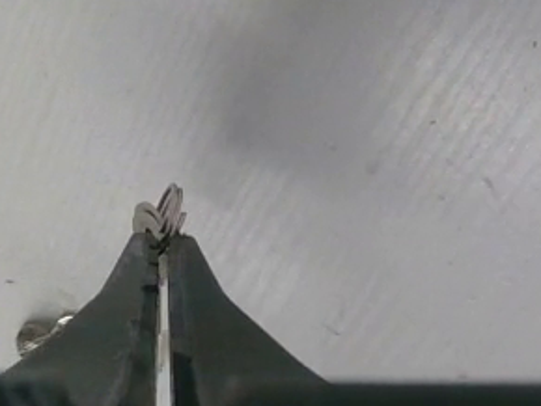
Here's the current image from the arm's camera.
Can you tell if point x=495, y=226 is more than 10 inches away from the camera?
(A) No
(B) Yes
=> A
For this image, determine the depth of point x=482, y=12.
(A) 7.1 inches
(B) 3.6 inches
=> A
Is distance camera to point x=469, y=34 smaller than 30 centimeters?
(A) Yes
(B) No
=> A
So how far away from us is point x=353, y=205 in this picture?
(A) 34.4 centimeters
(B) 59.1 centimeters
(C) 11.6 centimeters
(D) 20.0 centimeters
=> D
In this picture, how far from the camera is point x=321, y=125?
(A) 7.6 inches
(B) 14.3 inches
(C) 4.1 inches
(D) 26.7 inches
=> A
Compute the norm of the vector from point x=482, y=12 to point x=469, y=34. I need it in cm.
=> 0.6 centimeters
